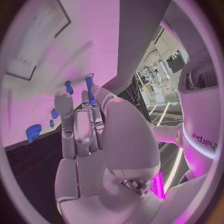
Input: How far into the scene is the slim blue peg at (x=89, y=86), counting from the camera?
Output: Roughly 12.3 centimeters from the viewpoint.
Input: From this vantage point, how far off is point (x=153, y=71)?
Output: Estimated at 263.5 centimeters.
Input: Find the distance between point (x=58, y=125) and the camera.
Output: The depth is 26.0 centimeters.
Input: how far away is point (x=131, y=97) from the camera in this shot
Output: The depth is 65.0 centimeters.
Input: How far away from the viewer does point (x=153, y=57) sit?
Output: The camera is 163.5 centimeters from point (x=153, y=57).
